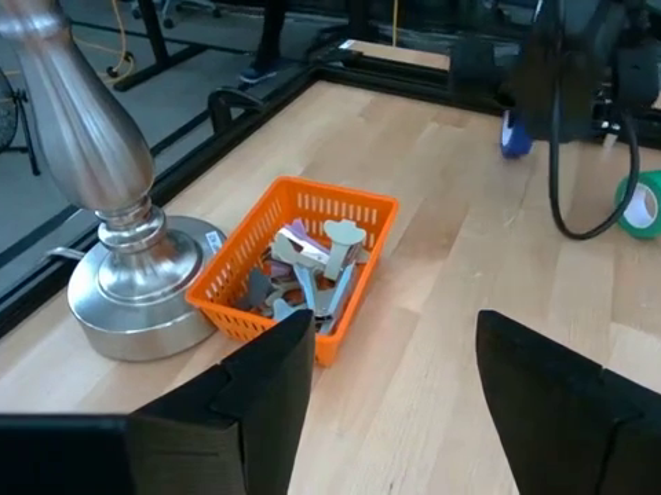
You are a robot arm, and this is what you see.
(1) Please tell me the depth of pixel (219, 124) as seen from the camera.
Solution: 0.603 m.
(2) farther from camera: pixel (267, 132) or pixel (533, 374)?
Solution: Pixel (267, 132).
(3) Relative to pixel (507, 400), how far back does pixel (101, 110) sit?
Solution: 0.178 m.
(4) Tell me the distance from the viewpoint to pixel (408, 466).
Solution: 0.274 m.
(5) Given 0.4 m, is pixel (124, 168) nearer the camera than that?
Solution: Yep.
